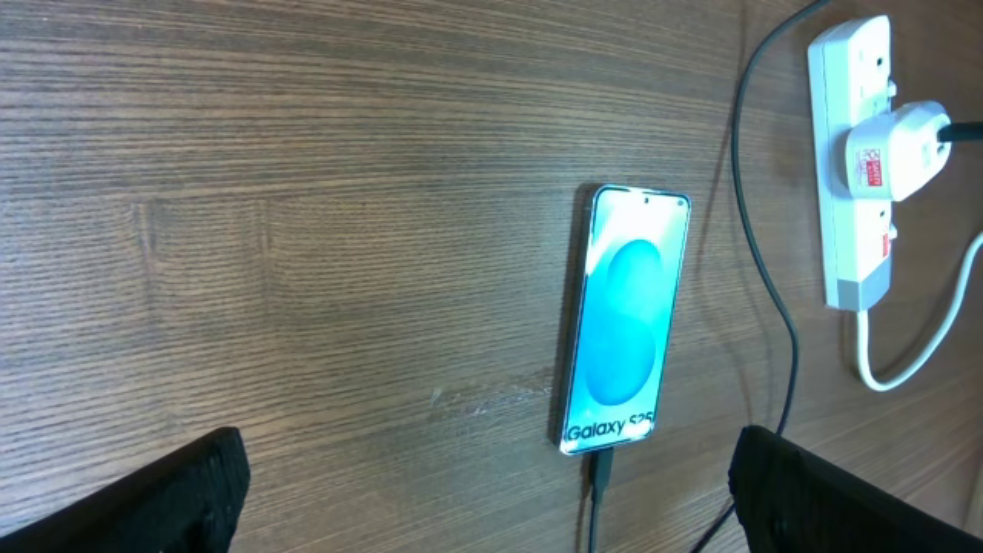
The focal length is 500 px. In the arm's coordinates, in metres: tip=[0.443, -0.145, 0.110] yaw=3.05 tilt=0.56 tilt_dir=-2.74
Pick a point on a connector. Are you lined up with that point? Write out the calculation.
Connector: pixel (599, 472)
Where the gripper would land: (341, 306)
Gap right in the picture: about 0.141 m
Gap up in the picture: about -0.118 m
Picture right, in the arm's axes = (cos(yaw), sin(yaw)) = (cos(3.05), sin(3.05)) = (-0.996, 0.091)
Picture up, in the arm's axes = (-sin(yaw), cos(yaw)) = (-0.091, -0.996)
Move = gap right * picture right + gap up * picture up = 0.141 * (-0.996, 0.091) + (-0.118) * (-0.091, -0.996) = (-0.130, 0.130) m
New position = tip + move = (0.443, -0.145) + (-0.130, 0.130) = (0.313, -0.015) m
Length of the move = sqrt((-0.130)^2 + 0.130^2) = 0.184 m
Lined up (within 0.02 m)? 0.184 >= 0.02, so no
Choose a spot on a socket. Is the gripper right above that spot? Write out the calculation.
Socket: pixel (837, 100)
Where the gripper would land: (341, 306)
Gap right in the picture: about 0.313 m
Gap up in the picture: about 0.103 m
Picture right, in the arm's axes = (cos(yaw), sin(yaw)) = (cos(3.05), sin(3.05)) = (-0.996, 0.091)
Picture up, in the arm's axes = (-sin(yaw), cos(yaw)) = (-0.091, -0.996)
Move = gap right * picture right + gap up * picture up = 0.313 * (-0.996, 0.091) + 0.103 * (-0.091, -0.996) = (-0.321, -0.074) m
New position = tip + move = (0.443, -0.145) + (-0.321, -0.074) = (0.122, -0.219) m
Length of the move = sqrt((-0.321)^2 + (-0.074)^2) = 0.329 m
Lined up (within 0.02 m)? 0.329 >= 0.02, so no
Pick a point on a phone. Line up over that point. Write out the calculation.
Phone: pixel (628, 321)
Where the gripper would land: (341, 306)
Gap right in the picture: about 0.151 m
Gap up in the picture: about -0.025 m
Picture right, in the arm's axes = (cos(yaw), sin(yaw)) = (cos(3.05), sin(3.05)) = (-0.996, 0.091)
Picture up, in the arm's axes = (-sin(yaw), cos(yaw)) = (-0.091, -0.996)
Move = gap right * picture right + gap up * picture up = 0.151 * (-0.996, 0.091) + (-0.025) * (-0.091, -0.996) = (-0.148, 0.039) m
New position = tip + move = (0.443, -0.145) + (-0.148, 0.039) = (0.295, -0.106) m
Length of the move = sqrt((-0.148)^2 + 0.039^2) = 0.153 m
Lined up before the move (within 0.02 m)? 0.153 >= 0.02, so no
